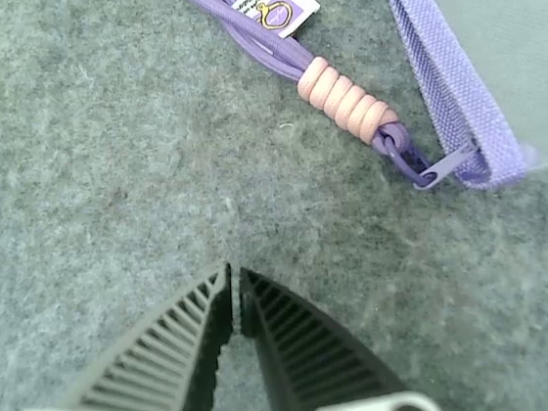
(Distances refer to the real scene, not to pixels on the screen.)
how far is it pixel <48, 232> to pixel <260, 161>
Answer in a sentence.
The distance from pixel <48, 232> to pixel <260, 161> is 76 mm.
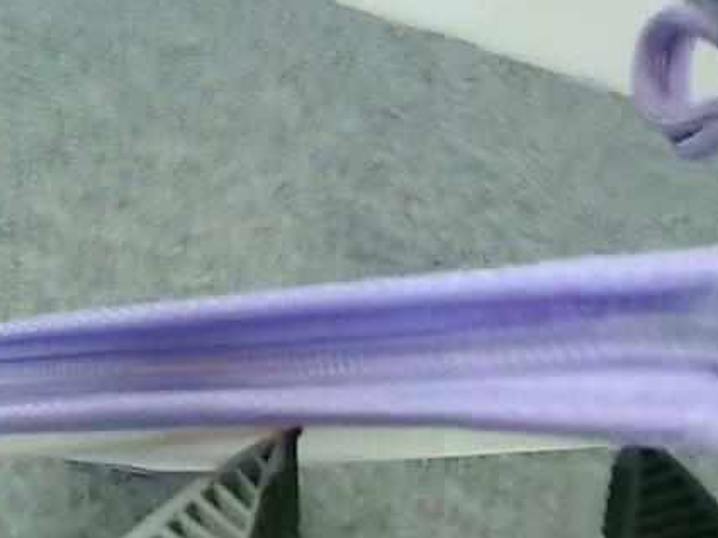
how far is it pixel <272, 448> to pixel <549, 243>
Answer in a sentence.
The distance from pixel <272, 448> to pixel <549, 243> is 268 mm.
